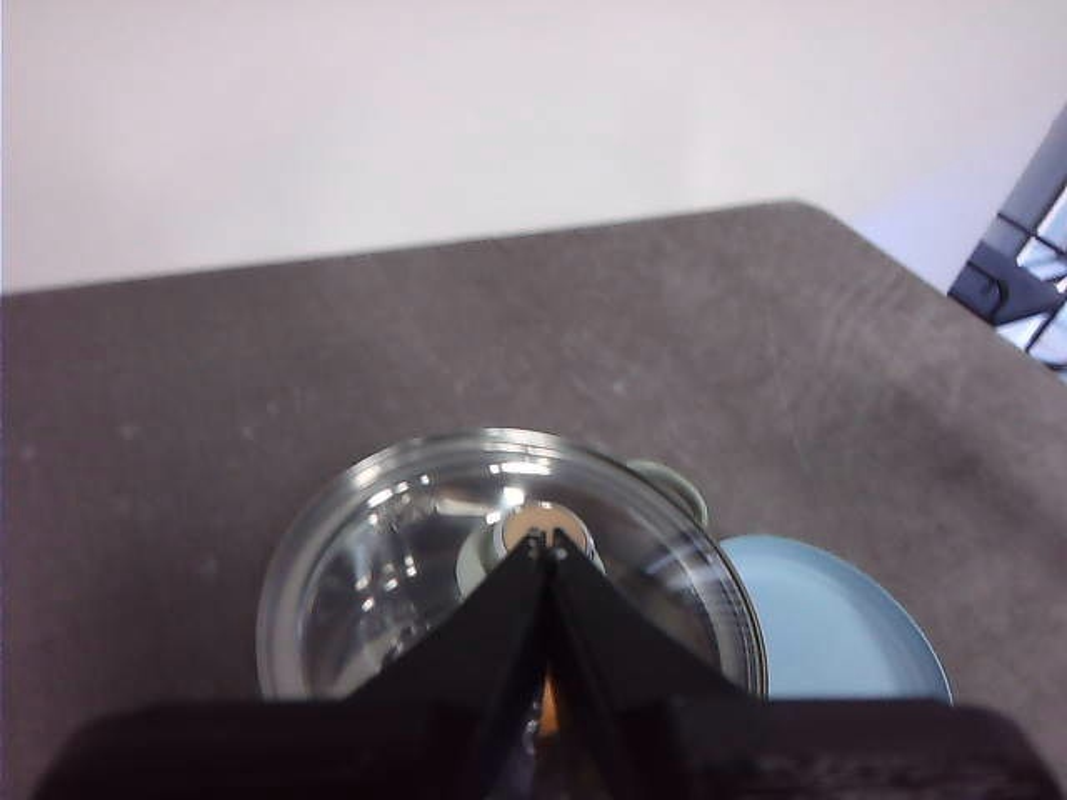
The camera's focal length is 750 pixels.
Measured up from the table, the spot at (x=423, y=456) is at 5.5 inches.
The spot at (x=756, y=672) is 5.0 inches above the table.
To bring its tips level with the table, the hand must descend 13.7 inches.
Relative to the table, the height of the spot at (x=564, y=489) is 4.8 inches.
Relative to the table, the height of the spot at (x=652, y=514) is 5.0 inches.
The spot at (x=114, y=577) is 0.0 inches above the table.
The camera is 17.8 inches above the table.
